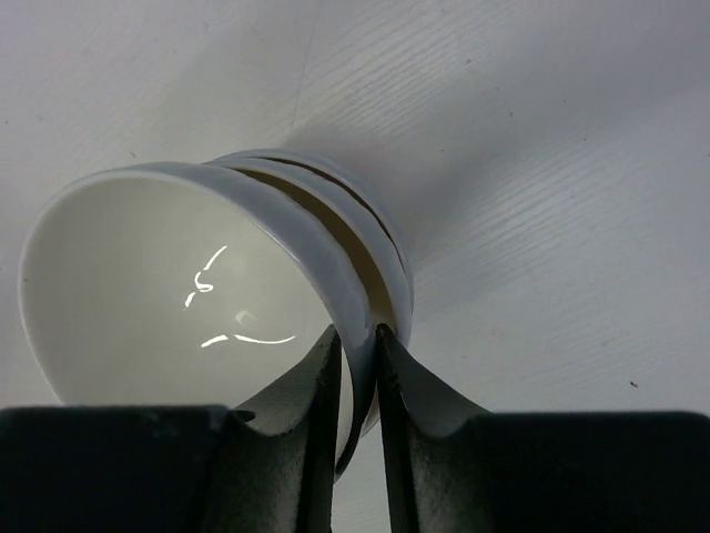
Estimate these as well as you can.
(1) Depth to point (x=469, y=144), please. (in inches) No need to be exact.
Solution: around 8 inches
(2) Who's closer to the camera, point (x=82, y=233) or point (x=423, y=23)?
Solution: point (x=82, y=233)
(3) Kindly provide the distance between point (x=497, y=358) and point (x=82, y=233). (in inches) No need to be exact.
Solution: around 8 inches
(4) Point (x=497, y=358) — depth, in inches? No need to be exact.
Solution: around 10 inches
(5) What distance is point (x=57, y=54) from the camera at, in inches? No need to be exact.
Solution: around 9 inches
